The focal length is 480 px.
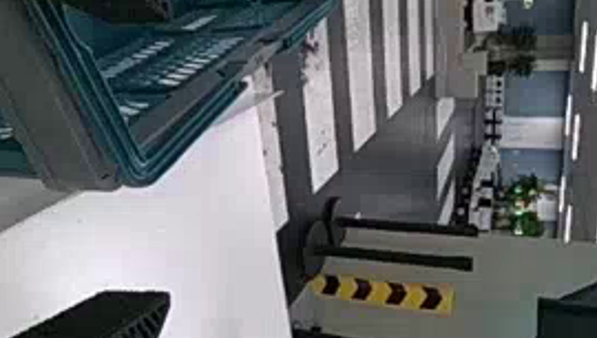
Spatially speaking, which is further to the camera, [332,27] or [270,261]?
[332,27]

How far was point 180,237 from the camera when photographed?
0.507 metres

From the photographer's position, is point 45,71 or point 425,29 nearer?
point 45,71

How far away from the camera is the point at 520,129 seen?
1370.5 cm

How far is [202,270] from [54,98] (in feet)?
1.248

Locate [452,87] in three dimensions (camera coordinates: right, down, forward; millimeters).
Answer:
(2146, -1141, 6467)

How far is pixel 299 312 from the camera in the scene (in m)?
2.645

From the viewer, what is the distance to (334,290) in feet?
8.873

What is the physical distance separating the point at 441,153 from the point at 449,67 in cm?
137.6

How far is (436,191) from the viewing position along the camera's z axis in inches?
276.29

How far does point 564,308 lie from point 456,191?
27.676 ft

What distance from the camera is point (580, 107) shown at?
10993 millimetres

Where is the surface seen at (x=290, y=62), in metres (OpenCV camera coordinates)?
(-0.032, -0.529, 2.392)

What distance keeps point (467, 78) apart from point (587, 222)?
517.3 cm

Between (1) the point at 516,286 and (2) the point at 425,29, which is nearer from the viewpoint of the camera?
(1) the point at 516,286

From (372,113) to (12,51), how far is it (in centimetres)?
362.4

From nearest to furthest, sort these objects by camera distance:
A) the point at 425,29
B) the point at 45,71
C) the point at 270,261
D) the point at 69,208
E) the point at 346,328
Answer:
the point at 45,71 < the point at 69,208 < the point at 270,261 < the point at 346,328 < the point at 425,29

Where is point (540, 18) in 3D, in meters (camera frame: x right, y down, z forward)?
(6.889, -4.287, 12.847)

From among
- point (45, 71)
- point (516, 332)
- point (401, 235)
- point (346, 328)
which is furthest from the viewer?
point (401, 235)

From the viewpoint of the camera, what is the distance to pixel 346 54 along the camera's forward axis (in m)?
3.086

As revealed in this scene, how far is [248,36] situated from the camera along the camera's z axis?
35.1 cm

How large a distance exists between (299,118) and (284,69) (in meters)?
0.296

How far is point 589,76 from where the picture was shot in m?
9.970
